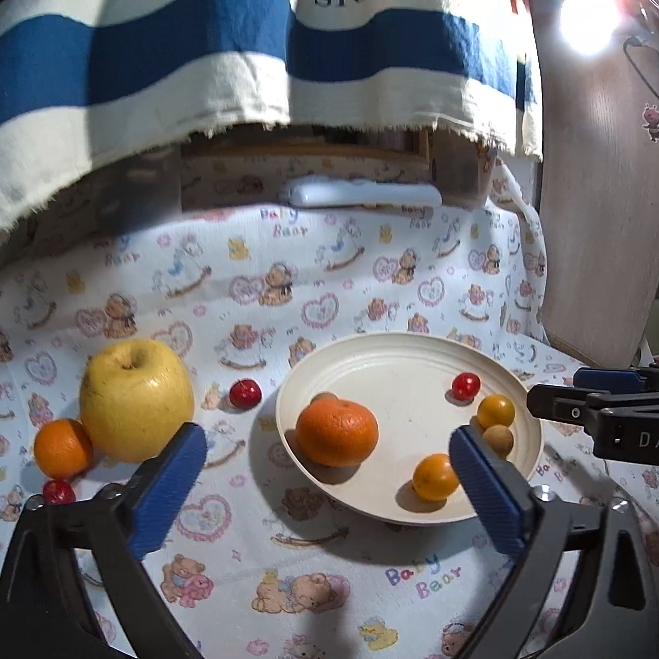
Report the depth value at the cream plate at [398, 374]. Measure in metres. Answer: approximately 0.269 metres
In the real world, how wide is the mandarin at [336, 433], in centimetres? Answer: approximately 4.9 centimetres
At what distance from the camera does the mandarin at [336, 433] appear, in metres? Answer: approximately 0.166 metres
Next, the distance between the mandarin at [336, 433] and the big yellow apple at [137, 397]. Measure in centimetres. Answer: approximately 12.1 centimetres
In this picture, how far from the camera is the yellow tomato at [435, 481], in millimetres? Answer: approximately 150 millimetres
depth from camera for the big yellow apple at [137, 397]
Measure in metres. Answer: approximately 0.160 metres
